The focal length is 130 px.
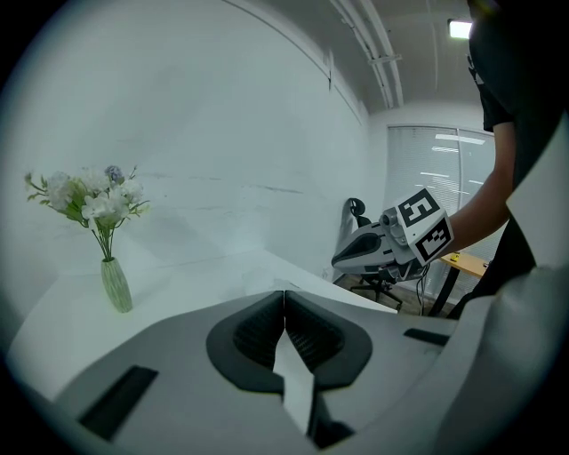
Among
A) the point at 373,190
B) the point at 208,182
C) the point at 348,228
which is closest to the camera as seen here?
the point at 208,182

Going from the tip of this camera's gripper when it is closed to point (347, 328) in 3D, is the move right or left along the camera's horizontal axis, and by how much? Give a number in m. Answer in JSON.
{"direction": "right", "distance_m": 0.022}

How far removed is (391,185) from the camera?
1838 mm

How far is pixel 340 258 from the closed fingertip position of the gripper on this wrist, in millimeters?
151

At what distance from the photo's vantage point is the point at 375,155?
1922 millimetres

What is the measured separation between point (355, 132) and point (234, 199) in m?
1.794

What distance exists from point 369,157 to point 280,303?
2.686 m

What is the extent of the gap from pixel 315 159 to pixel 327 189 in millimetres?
304

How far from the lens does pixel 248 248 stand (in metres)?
0.671

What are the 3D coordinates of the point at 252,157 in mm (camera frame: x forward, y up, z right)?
(597, 336, -164)

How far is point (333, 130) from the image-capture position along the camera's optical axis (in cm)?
106.2

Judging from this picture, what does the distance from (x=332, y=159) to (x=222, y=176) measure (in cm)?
101.0

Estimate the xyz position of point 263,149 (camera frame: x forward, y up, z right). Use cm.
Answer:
(62.8, 39.7, -12.0)

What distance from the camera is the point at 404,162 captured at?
1642 mm

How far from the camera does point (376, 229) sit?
0.226m

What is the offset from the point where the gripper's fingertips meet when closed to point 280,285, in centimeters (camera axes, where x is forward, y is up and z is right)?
(26.2, -11.8, -2.7)

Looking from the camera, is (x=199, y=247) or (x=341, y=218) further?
(x=341, y=218)

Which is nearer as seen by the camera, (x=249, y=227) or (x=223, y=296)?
(x=223, y=296)

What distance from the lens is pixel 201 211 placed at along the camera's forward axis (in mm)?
481

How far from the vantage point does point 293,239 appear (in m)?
0.924

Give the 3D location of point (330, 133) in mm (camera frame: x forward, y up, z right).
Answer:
(1033, 839, 388)

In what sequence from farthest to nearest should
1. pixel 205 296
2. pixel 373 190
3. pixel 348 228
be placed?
pixel 373 190
pixel 348 228
pixel 205 296

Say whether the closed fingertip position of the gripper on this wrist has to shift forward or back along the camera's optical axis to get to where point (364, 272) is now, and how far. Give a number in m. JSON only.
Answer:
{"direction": "forward", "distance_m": 0.092}

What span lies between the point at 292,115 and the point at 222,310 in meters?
0.993

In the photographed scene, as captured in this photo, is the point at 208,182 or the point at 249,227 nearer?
the point at 208,182

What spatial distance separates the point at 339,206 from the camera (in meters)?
1.369

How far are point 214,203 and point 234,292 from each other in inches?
14.28
